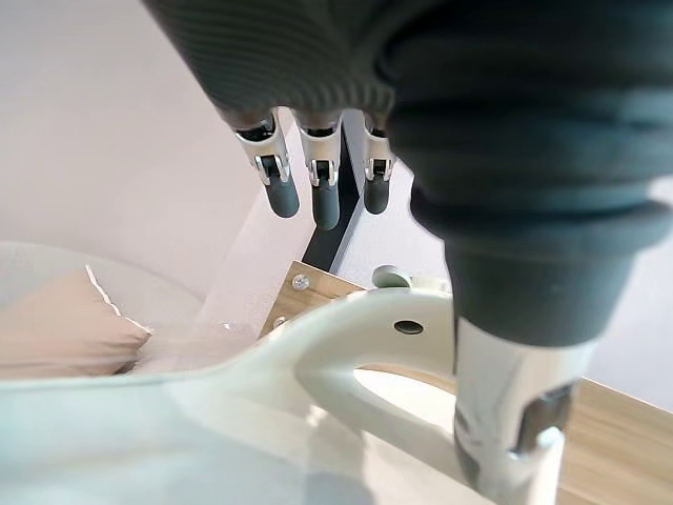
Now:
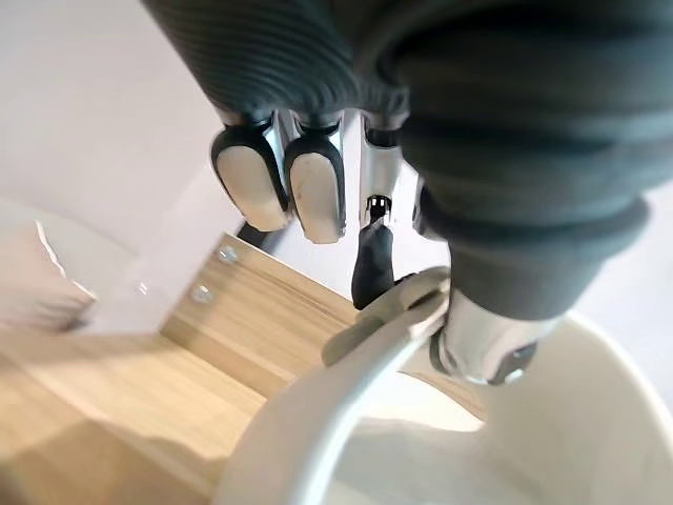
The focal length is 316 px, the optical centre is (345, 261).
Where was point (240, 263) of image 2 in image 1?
[313, 289]
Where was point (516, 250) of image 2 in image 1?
on the gripper
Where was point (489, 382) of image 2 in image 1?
on the gripper
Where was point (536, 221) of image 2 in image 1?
on the gripper
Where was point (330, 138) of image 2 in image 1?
on the gripper
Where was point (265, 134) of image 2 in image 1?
on the gripper
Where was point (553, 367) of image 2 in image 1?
out of view
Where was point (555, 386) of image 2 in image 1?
out of view
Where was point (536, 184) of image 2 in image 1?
on the gripper
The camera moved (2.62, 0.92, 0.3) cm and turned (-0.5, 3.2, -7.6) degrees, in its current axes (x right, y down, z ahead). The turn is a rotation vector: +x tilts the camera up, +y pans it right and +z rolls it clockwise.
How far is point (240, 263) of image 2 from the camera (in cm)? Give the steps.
In image 1: (313, 289)
Lens distortion: small
With the camera's turn undone = (313, 289) rotated by (0.5, -3.2, 7.6) degrees = (292, 281)
Parallax in x = 292 - 240 = 52 px
Pixels from centre = 292 - 345 = -53 px
Depth = (focal length * move right - pixels from centre * move ahead) / parallax = (316 * 2.62 - (-53) * 0.3) / 52 = (827.92 - (-15.9)) / 52 = 843.82 / 52 = 16.2 cm
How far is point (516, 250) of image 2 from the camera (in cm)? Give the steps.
In image 1: it moves with the camera, so can't triangulate
Depth by eye ~ 5.5 cm
